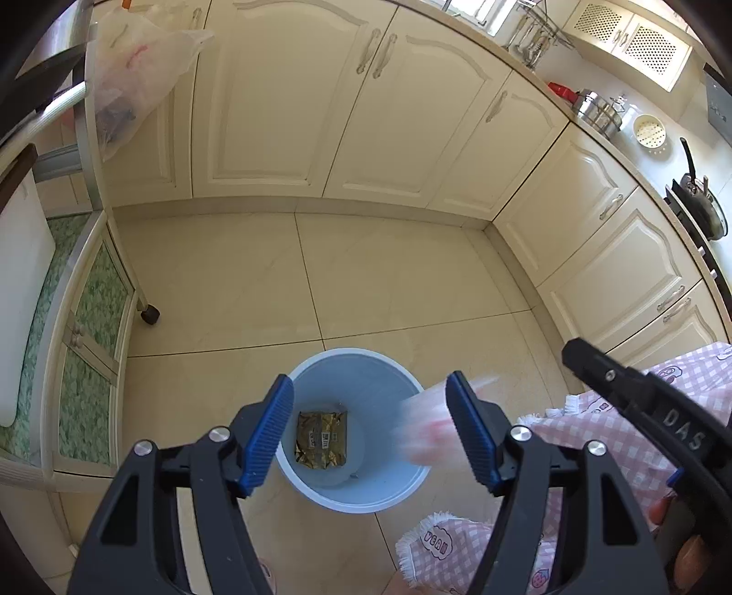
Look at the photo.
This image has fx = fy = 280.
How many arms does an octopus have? Eight arms
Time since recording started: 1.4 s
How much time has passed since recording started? 1.4 s
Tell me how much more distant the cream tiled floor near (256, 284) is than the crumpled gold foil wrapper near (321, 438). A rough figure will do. approx. 212 mm
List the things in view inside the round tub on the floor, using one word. Packet
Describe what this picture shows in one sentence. A black gripper with blue-padded fingers is held over a pale blue basin with a gold packet in it, on the tiled floor of a kitchen with cream cupboards.
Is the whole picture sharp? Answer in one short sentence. Most of it is clear, but there is a pale pinkish blur near the right finger of the gripper.
